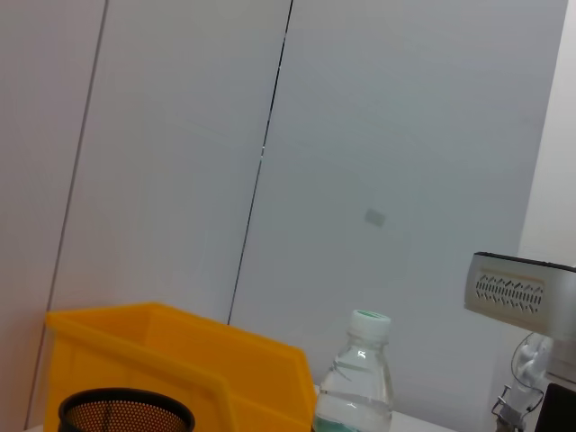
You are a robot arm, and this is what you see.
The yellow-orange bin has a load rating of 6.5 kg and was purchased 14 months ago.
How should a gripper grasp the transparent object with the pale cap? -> Gently around its body, without squeezing hard.
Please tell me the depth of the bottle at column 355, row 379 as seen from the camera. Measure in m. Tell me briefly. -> It's about 0.418m away.
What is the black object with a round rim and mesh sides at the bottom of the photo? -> It appears to be a mesh container, such as a pen holder.
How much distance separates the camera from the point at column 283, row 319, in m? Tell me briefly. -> Approximately 0.856m.
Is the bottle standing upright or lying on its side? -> The bottle is standing upright.
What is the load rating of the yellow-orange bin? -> 6.5 kg
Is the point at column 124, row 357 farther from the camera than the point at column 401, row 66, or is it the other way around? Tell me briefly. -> The point at column 401, row 66 is further away.
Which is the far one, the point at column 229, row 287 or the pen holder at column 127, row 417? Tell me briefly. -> The point at column 229, row 287 lies farther out.
